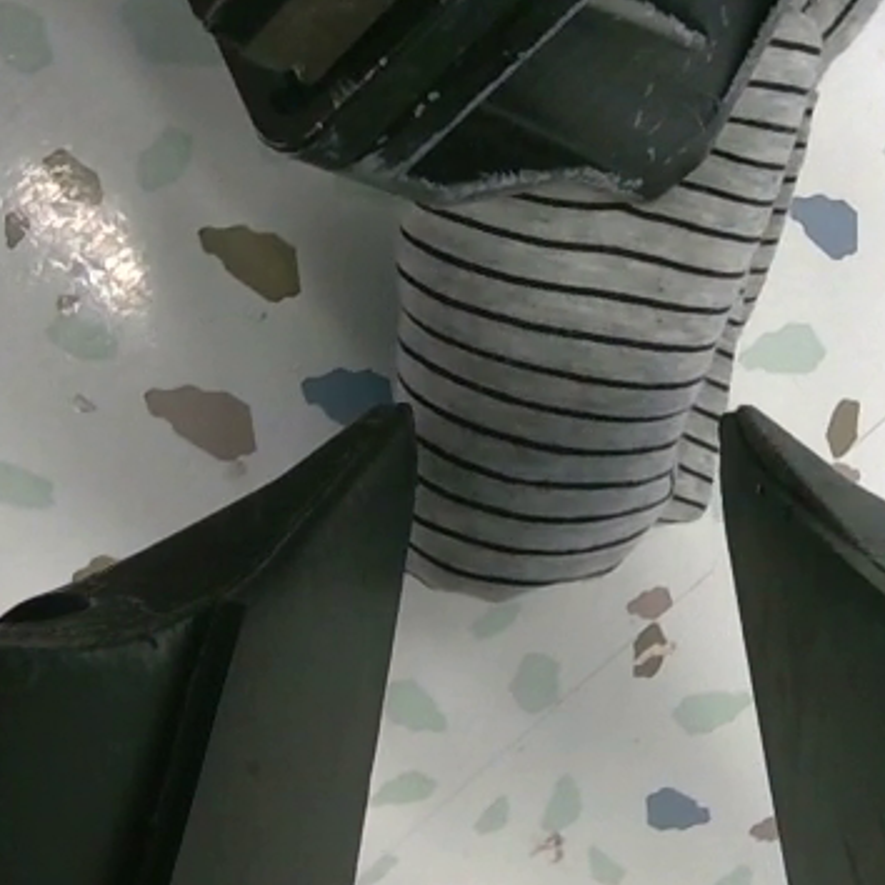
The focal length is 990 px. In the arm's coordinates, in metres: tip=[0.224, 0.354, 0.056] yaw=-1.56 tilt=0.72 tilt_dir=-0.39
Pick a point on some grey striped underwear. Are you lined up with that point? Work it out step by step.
Grey striped underwear: at (571, 316)
Where the gripper would land if lowered straight down: (559, 422)
Offset right in the picture ~ 0.001 m
Offset up in the picture ~ 0.017 m
Picture right, in the arm's axes = (cos(yaw), sin(yaw)) = (cos(-1.56), sin(-1.56)) = (0.011, -1.000)
Picture up, in the arm's axes = (-sin(yaw), cos(yaw)) = (1.000, 0.011)
Move = offset right * picture right + offset up * picture up = 0.001 * (0.011, -1.000) + 0.017 * (1.000, 0.011) = (0.017, -0.001) m
Goal = tip + move = (0.224, 0.354) + (0.017, -0.001) = (0.241, 0.353) m
Distance to move = sqrt(0.017**2 + (-0.001)**2) = 0.017 m
Lined up (within 0.02 m)? 0.017 < 0.02, so yes
